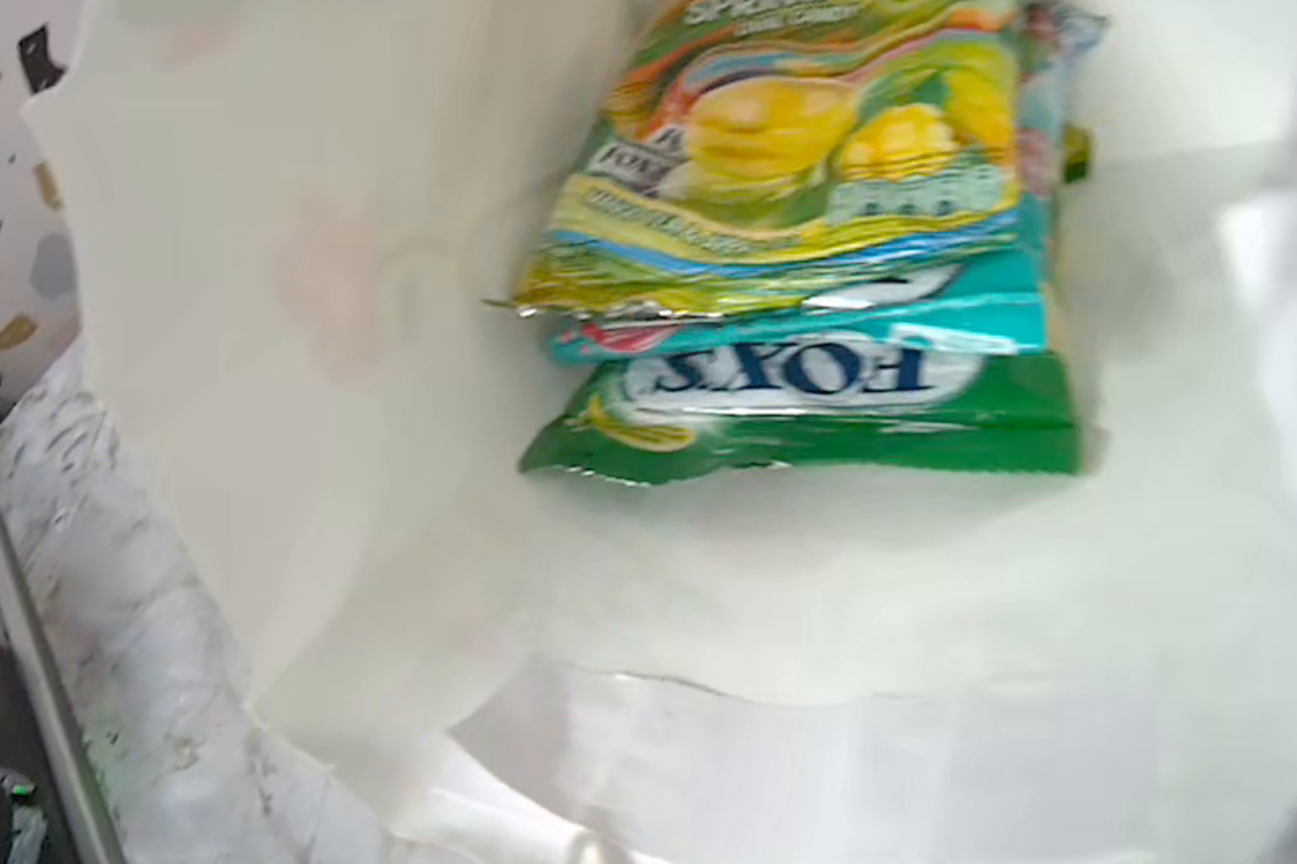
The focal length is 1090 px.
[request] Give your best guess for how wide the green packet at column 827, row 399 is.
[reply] 3.0 centimetres
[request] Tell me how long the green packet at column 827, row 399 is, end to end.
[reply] 12.7 centimetres
